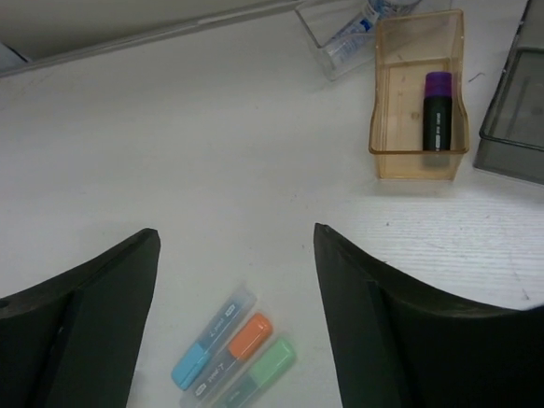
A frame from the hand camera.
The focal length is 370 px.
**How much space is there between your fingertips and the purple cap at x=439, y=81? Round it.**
33 cm

